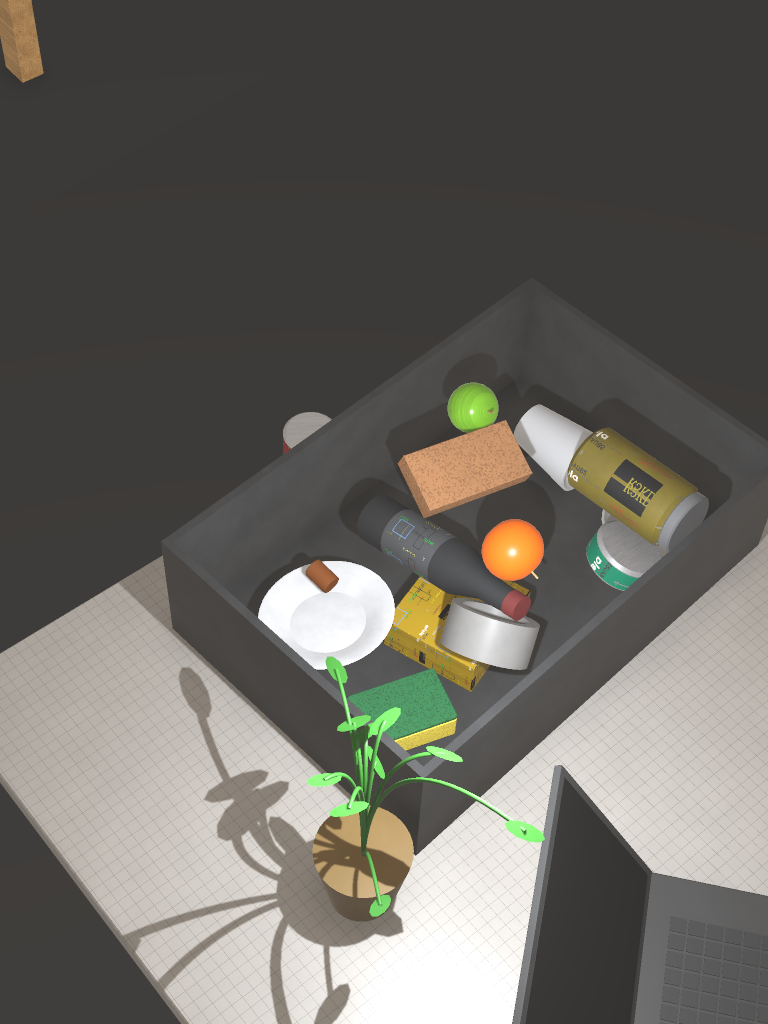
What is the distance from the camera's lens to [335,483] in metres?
1.939

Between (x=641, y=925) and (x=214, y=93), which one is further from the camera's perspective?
(x=214, y=93)

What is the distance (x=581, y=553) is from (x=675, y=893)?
1.479ft

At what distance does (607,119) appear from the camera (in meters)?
3.774

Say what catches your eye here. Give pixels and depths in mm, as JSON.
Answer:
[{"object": "box", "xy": [464, 468], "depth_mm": 1865}, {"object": "cylinder", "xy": [322, 576], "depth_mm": 1863}]

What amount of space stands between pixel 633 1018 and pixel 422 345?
191.9cm

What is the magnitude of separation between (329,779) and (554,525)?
0.645 m

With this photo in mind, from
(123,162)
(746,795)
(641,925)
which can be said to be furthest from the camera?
(123,162)

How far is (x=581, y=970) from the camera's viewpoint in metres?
1.520

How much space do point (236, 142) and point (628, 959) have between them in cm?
251.5

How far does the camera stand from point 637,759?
1.791 meters

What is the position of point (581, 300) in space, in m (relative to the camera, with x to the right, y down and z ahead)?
(0.418, -0.448, 3.404)

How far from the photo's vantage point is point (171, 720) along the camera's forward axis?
5.921 ft

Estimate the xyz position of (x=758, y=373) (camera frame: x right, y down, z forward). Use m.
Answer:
(0.766, -0.283, 3.289)

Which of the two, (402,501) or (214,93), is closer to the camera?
(402,501)

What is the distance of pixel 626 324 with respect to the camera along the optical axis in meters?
3.364

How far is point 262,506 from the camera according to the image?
184.2 cm

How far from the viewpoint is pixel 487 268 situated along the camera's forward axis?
3455mm
